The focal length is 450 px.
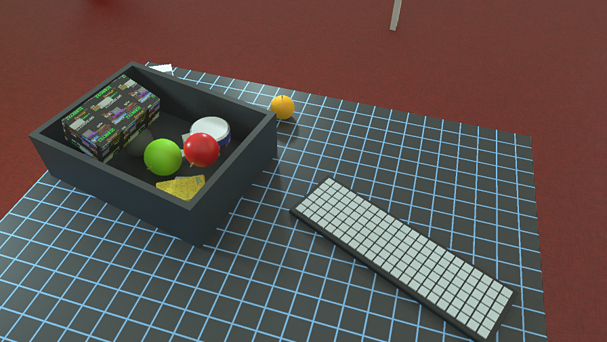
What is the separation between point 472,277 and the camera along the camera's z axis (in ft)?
2.70

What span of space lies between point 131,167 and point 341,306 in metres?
0.56

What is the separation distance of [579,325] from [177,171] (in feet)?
4.92

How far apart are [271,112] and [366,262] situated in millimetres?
371

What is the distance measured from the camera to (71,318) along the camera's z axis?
774 millimetres

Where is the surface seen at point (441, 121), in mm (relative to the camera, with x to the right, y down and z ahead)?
(348, -124, 1144)

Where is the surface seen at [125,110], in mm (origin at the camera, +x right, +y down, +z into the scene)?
(-368, -126, 938)

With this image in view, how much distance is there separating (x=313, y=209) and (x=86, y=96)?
556 mm

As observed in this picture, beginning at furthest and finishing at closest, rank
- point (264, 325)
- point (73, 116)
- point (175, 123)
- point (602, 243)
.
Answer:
point (602, 243) → point (175, 123) → point (73, 116) → point (264, 325)

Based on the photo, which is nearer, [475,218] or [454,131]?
[475,218]

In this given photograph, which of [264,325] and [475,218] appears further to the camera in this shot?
[475,218]

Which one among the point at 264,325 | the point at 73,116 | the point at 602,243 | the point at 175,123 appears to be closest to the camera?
the point at 264,325

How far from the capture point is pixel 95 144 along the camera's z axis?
2.882 ft

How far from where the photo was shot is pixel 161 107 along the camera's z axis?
3.723 feet

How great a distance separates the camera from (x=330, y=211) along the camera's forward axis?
92.1 cm

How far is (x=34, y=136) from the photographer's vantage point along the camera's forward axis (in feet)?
2.96

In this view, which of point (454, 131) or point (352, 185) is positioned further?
point (454, 131)

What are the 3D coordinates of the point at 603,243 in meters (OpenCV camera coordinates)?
(1.225, 0.295, 1.850)

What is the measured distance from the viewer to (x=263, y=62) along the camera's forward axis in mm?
2678

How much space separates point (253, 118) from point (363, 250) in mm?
373

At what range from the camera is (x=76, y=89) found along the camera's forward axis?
8.102 feet

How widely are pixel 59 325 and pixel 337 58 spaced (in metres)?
2.25

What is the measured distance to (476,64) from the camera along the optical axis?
2.71m
